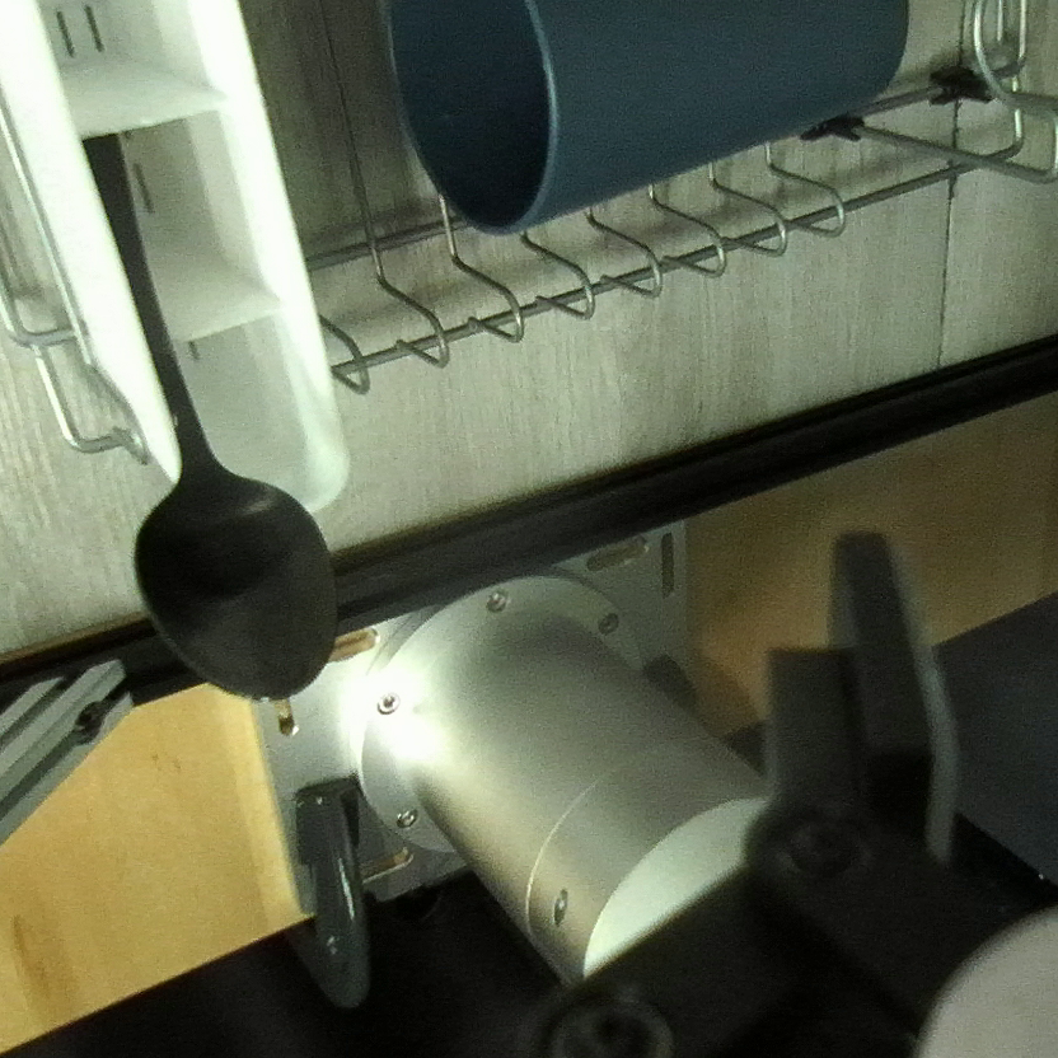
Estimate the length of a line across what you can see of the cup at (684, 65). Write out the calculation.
Actual size ≈ 15.8 cm
Edge pixels: (393, 65), (898, 65)
Apparent size = 898 - 393 = 505 px
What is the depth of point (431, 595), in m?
0.518
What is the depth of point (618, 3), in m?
0.369
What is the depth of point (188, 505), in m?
0.317
